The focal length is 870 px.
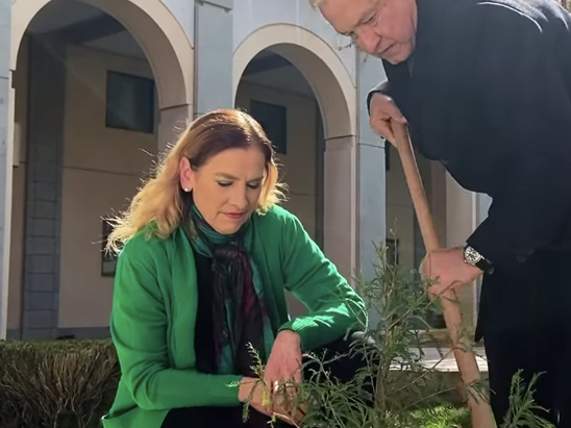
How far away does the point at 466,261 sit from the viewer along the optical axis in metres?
2.24

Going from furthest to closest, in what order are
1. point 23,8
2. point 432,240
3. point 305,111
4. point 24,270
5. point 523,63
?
point 305,111, point 24,270, point 23,8, point 432,240, point 523,63

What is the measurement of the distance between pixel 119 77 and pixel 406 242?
6413mm

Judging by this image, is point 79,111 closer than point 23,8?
No

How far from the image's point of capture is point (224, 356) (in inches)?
100

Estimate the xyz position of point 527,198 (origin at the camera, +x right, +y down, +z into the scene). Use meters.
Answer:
(0.59, -0.04, 2.09)

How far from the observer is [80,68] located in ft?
47.5

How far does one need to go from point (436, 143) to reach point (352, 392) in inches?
30.9

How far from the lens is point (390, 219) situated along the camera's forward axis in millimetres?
18511

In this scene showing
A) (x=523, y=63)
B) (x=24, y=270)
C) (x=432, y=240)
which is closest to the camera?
(x=523, y=63)

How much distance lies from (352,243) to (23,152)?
5302 mm

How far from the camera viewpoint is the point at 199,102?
420 inches

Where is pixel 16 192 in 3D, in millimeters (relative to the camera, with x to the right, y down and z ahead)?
(-4003, -320, 13686)

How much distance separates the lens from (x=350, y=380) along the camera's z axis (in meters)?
2.23

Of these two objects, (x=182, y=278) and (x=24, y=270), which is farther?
(x=24, y=270)

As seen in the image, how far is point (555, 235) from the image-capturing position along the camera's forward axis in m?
2.24

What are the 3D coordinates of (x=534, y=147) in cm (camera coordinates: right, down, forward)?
(61, -16, 209)

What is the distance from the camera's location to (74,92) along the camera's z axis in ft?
47.6

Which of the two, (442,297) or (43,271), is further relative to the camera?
(43,271)

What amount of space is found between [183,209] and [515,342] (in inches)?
41.1

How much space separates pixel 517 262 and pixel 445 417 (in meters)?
2.73

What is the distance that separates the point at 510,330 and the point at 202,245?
93 cm

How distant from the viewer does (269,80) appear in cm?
1656
